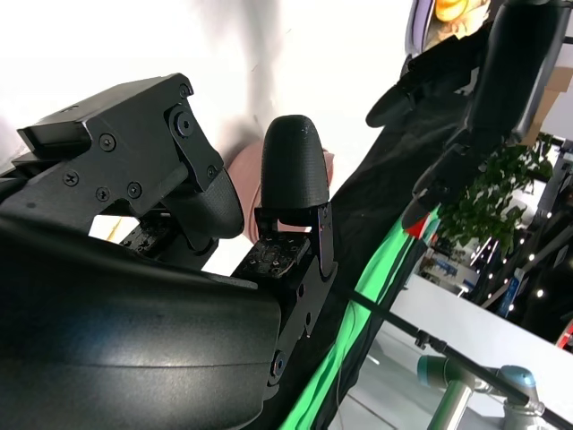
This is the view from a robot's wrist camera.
Input: How far back from the lens is pixel 442,77?
A) 6 in
B) 23 in
C) 11 in
Output: C
Input: How far back from the lens is pixel 354,358?
A) 30 in
B) 19 in
C) 47 in
Output: C
Input: How far back from the lens is pixel 286,19?
A) 27 in
B) 14 in
Output: B
Input: How far back from the lens is pixel 259,107?
A) 44 in
B) 25 in
C) 8 in
D) 15 in
Output: D
Input: How far back from the lens is pixel 355,228?
A) 35 in
B) 64 in
Output: A
